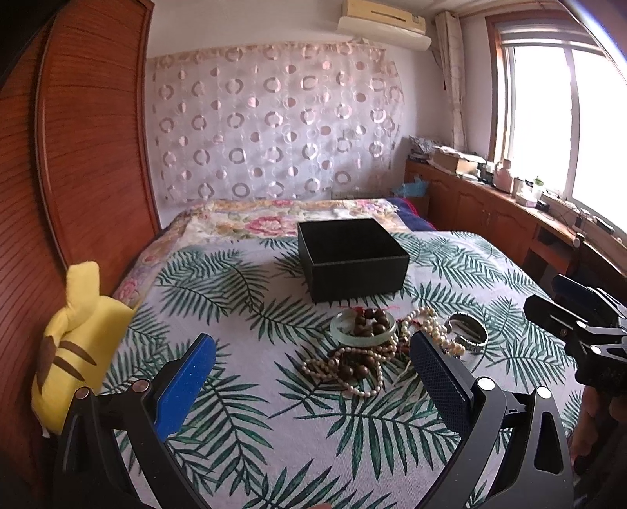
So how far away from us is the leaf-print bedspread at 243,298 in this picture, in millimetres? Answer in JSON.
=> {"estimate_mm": 306}
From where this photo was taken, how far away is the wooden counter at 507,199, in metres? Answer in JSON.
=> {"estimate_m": 1.067}
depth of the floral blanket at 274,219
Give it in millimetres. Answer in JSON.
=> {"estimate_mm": 1284}
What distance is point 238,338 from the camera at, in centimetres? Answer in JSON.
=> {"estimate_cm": 24.7}
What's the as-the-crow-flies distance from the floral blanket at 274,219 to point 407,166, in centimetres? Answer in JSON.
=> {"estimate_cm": 158.3}
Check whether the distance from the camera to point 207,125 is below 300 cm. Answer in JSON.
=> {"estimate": true}
